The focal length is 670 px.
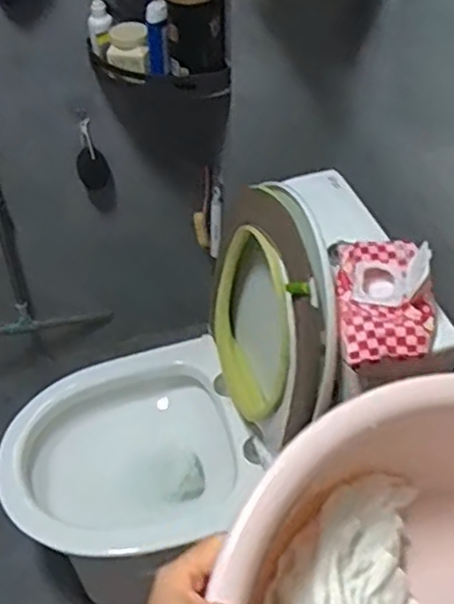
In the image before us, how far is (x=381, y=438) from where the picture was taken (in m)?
0.589

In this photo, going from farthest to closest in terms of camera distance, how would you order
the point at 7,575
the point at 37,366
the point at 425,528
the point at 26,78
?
the point at 37,366
the point at 7,575
the point at 26,78
the point at 425,528

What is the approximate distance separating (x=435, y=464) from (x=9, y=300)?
116.3cm

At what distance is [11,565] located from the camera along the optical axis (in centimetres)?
151.1

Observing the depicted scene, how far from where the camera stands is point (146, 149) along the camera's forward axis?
1.419 meters

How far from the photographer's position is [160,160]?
4.752ft

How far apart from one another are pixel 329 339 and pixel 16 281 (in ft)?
2.875

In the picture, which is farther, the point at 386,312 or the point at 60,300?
the point at 60,300

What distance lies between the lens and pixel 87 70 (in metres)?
1.243

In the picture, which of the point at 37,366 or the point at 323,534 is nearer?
the point at 323,534

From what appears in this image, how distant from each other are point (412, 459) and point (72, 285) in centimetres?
111.7

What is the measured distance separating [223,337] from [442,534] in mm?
670

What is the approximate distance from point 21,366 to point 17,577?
46.2cm

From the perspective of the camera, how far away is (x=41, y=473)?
1.256 m

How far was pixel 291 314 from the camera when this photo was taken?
927mm

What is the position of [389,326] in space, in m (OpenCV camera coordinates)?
(0.193, 0.027, 0.838)

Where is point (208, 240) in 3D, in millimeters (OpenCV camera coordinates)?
(-42, -143, 1545)

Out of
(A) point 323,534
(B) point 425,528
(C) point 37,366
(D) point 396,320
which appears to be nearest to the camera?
(A) point 323,534

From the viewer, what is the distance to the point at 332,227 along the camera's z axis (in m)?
1.130

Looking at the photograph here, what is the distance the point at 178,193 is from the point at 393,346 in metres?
0.817

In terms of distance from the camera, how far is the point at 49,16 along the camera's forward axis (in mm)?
1172

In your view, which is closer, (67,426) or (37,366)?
(67,426)

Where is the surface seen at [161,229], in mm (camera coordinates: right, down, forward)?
(-155, -171, 1569)
